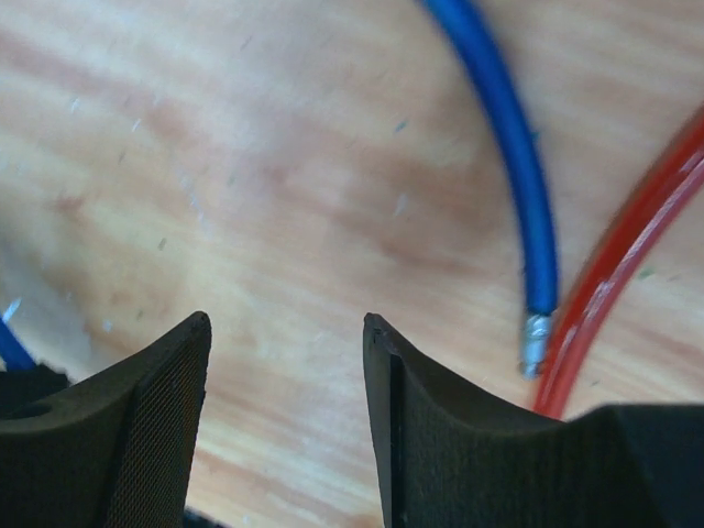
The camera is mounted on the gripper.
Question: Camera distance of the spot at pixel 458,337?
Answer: 21.1 cm

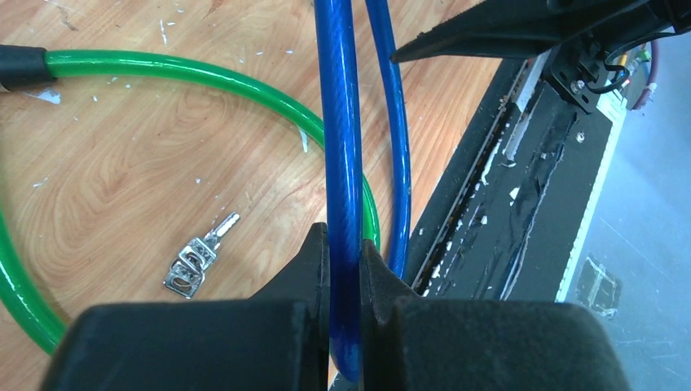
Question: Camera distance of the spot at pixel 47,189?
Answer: 18.0 cm

